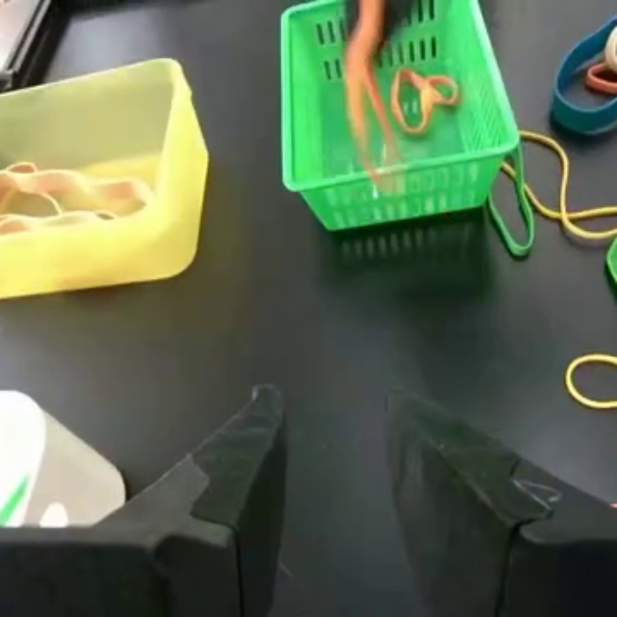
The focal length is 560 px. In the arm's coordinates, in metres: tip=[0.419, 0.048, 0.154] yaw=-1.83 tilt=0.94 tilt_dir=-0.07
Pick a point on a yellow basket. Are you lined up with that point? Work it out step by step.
Yellow basket: pixel (103, 125)
Spot straight below the gripper: (402, 548)
Error right in the picture: about -0.164 m
Error up in the picture: about 0.265 m
Picture right, in the arm's axes = (cos(yaw), sin(yaw)) = (cos(-1.83), sin(-1.83)) = (-0.256, -0.967)
Picture up, in the arm's axes = (-sin(yaw), cos(yaw)) = (0.967, -0.256)
Move = error right * picture right + error up * picture up = -0.164 * (-0.256, -0.967) + 0.265 * (0.967, -0.256) = (0.298, 0.091) m
Goal = tip + move = (0.419, 0.048) + (0.298, 0.091) = (0.717, 0.139) m
Distance to move = sqrt(0.298^2 + 0.091^2) = 0.312 m
Lined up (within 0.02 m)? 0.312 >= 0.02, so no
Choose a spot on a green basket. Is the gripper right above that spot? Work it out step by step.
Green basket: pixel (439, 45)
Spot straight below the gripper: (402, 548)
Error right in the picture: about 0.061 m
Error up in the picture: about 0.293 m
Picture right, in the arm's axes = (cos(yaw), sin(yaw)) = (cos(-1.83), sin(-1.83)) = (-0.256, -0.967)
Picture up, in the arm's axes = (-sin(yaw), cos(yaw)) = (0.967, -0.256)
Move = error right * picture right + error up * picture up = 0.061 * (-0.256, -0.967) + 0.293 * (0.967, -0.256) = (0.268, -0.134) m
Goal = tip + move = (0.419, 0.048) + (0.268, -0.134) = (0.687, -0.086) m
Distance to move = sqrt(0.268^2 + (-0.134)^2) = 0.300 m
Lined up (within 0.02 m)? 0.300 >= 0.02, so no
